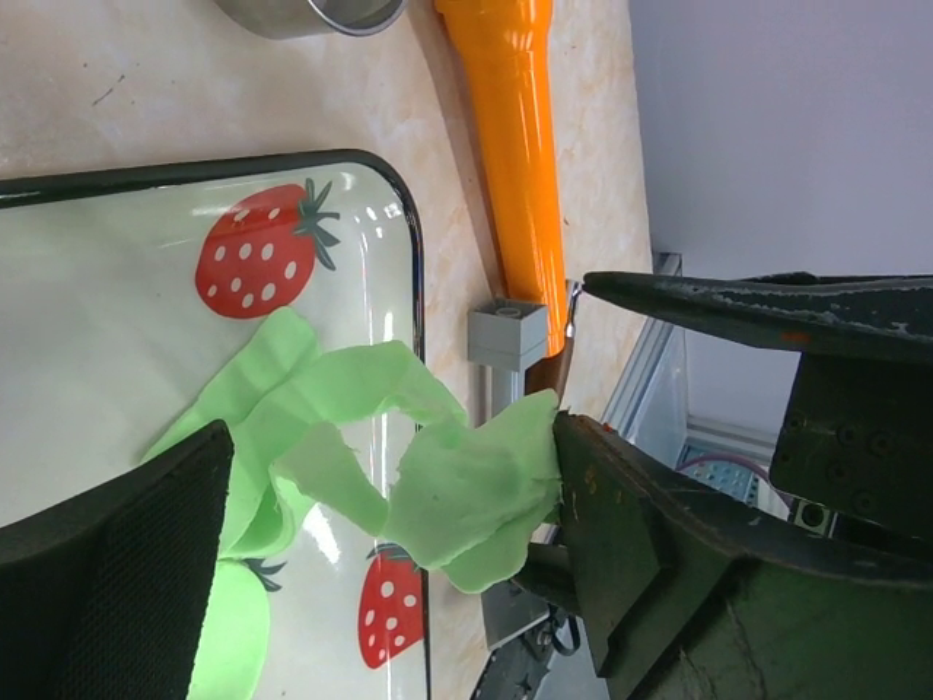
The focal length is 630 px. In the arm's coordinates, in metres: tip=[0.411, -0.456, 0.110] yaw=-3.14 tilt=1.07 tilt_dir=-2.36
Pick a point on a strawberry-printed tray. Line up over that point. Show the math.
Strawberry-printed tray: at (10, 317)
Spot straight below the gripper: (401, 431)
Error right in the image ≈ -0.051 m
Error up in the image ≈ 0.026 m
Image right, in the arm's axes = (cos(yaw), sin(yaw)) = (cos(-3.14), sin(-3.14)) = (-1.000, -0.002)
Image up, in the arm's axes = (-sin(yaw), cos(yaw)) = (0.002, -1.000)
Move = error right × image right + error up × image up = -0.051 × (-1.000, -0.002) + 0.026 × (0.002, -1.000) = (0.051, -0.026) m
New position = tip + move = (0.411, -0.456) + (0.051, -0.026) = (0.462, -0.482) m
Length of the move = √(0.051² + (-0.026)²) = 0.057 m
Already lined up (within 0.02 m)? 0.057 ≥ 0.02, so no
